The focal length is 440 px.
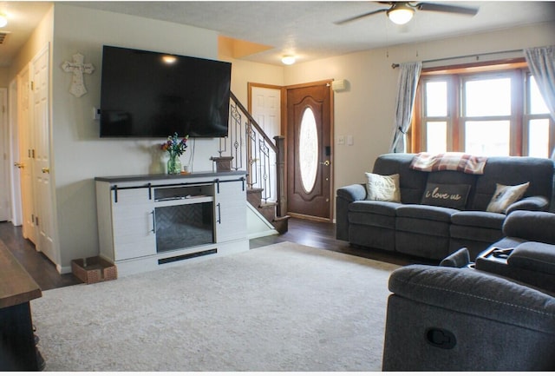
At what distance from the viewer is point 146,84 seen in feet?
13.4

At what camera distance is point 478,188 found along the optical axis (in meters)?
4.34

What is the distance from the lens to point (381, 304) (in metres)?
3.01

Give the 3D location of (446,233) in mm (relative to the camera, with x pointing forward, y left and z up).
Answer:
(3924, -1521, -407)

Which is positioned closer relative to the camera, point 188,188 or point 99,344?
point 99,344

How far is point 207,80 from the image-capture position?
4.52 m

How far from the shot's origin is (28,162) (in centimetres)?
501

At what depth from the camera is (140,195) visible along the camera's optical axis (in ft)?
12.6

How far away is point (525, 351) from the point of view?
4.49 feet

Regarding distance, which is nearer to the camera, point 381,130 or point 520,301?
point 520,301

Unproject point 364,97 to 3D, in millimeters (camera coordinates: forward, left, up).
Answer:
(5824, -1166, 1207)

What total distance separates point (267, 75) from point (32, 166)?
349cm

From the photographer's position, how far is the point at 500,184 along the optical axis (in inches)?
165

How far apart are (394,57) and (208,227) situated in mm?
3164

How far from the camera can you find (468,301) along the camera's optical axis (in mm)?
1455

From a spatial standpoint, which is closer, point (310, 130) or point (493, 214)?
point (493, 214)

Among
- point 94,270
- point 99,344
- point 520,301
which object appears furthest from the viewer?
point 94,270

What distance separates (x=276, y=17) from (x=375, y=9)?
36.7 inches

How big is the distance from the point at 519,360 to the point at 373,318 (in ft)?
4.69

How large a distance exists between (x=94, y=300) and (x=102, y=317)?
0.38 metres

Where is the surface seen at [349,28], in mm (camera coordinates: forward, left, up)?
(4633, -771, 1699)

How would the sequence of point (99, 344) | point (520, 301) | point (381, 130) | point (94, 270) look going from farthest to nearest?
point (381, 130) > point (94, 270) > point (99, 344) > point (520, 301)

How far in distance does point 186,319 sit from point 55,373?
35.5 inches
